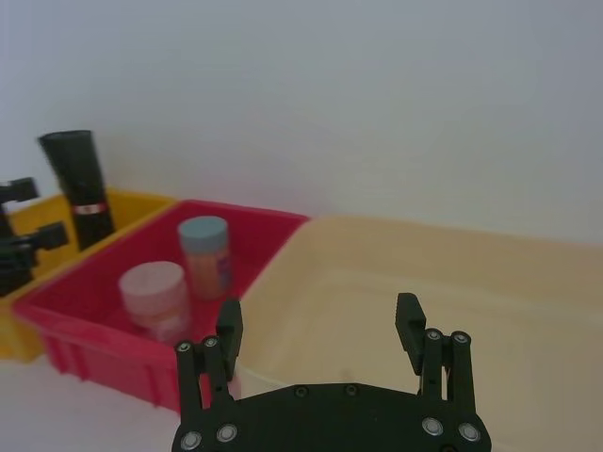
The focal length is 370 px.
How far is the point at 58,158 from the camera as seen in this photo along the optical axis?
39.1 centimetres

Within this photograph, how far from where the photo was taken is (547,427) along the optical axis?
0.253 metres

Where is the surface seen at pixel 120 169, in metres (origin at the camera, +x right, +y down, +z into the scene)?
(-0.256, -0.078, 0.514)

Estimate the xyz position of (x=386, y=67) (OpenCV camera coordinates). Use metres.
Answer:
(0.080, -0.153, 0.356)

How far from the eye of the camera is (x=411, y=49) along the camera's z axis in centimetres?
34.2

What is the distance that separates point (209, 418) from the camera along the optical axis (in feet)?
0.328

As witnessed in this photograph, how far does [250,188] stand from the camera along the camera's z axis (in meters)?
0.469

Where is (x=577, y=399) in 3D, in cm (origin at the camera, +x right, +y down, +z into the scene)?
(20.1, 12.8, 27.0)

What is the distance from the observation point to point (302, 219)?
1.383 feet

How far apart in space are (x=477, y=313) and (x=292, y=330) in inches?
7.16

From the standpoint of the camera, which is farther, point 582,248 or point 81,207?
point 81,207

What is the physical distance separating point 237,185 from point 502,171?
300 mm

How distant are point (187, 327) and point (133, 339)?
0.063 metres

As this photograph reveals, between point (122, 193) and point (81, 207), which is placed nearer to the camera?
point (81, 207)

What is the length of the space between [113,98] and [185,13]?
0.155 m

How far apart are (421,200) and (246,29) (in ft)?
0.857

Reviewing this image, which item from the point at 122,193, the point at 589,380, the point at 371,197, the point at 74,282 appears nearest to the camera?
the point at 589,380

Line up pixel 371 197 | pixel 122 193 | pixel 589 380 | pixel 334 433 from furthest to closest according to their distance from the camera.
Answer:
pixel 122 193 > pixel 371 197 > pixel 589 380 > pixel 334 433

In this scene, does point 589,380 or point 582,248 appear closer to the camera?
point 589,380

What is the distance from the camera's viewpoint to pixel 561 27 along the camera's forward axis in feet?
0.967

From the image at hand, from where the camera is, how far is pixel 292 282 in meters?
0.367

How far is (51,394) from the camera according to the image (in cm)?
29.2

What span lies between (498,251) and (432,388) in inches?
12.08
